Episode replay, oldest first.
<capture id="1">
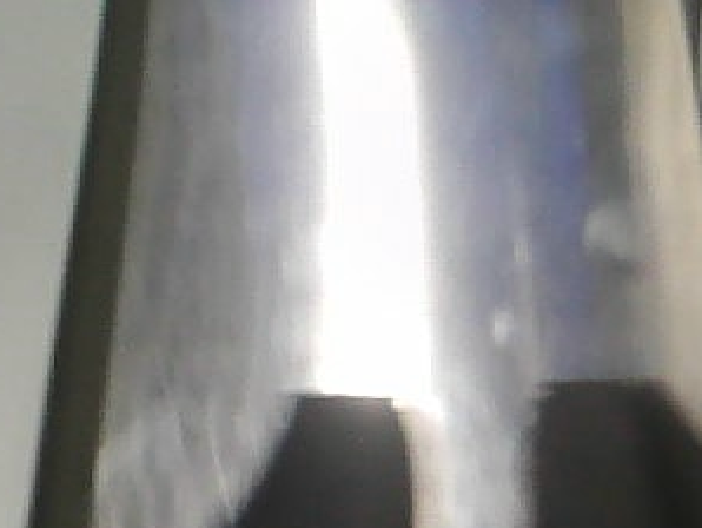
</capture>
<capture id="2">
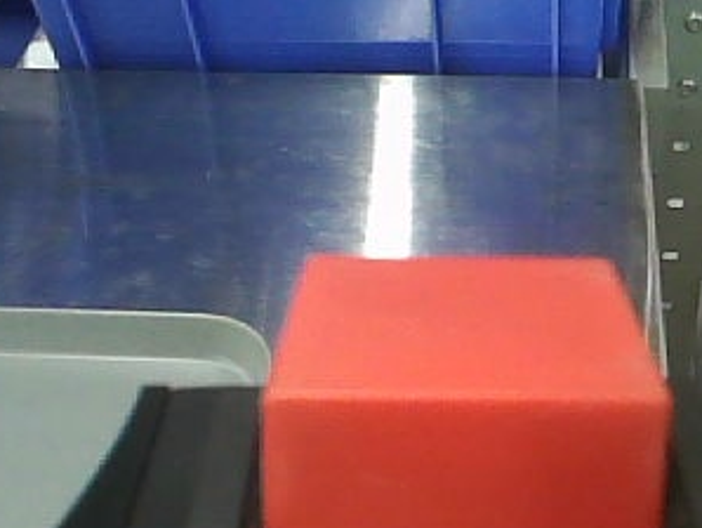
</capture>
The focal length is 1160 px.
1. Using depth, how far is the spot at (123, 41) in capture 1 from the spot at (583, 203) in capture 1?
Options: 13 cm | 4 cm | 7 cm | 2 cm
13 cm
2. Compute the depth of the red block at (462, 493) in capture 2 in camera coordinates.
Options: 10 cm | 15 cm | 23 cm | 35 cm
10 cm
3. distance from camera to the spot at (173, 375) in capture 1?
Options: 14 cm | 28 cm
28 cm
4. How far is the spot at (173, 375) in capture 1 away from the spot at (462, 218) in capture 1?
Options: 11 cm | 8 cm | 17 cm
8 cm
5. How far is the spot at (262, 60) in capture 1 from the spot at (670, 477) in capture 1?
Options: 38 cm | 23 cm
23 cm
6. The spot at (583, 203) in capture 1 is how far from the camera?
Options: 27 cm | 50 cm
27 cm
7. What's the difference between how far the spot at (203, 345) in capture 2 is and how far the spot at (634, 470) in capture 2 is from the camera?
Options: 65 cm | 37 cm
37 cm
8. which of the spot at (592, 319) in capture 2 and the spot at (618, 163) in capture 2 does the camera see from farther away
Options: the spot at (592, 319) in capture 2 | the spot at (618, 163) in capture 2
the spot at (618, 163) in capture 2
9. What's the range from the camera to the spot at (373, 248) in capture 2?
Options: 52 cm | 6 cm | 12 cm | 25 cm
52 cm
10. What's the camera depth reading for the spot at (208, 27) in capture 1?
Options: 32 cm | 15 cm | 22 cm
32 cm
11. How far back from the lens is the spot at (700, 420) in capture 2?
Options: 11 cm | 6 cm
11 cm
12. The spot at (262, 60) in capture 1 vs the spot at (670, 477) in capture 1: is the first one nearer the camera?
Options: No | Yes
No
